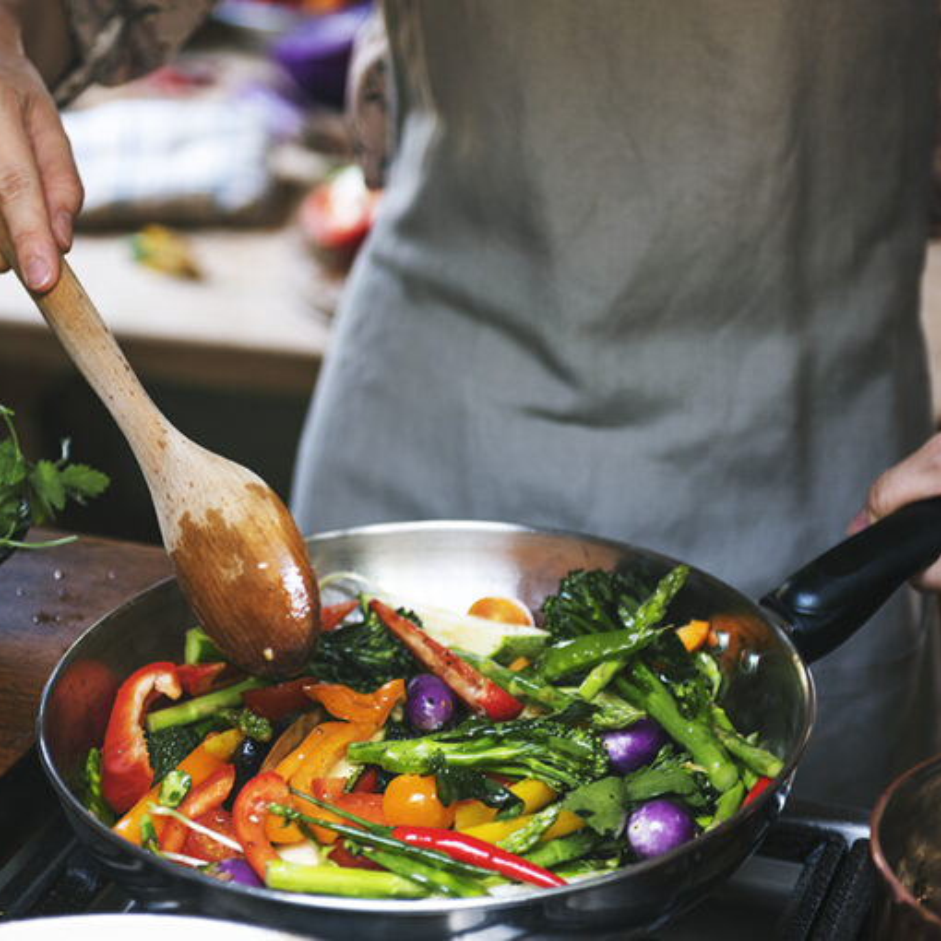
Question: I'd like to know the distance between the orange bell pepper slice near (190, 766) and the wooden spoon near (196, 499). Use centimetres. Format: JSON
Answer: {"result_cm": 10.4}

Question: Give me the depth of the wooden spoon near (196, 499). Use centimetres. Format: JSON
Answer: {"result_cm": 87.0}

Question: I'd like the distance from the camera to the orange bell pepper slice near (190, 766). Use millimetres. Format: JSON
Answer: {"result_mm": 852}

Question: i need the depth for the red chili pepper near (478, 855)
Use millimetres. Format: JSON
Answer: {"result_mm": 779}

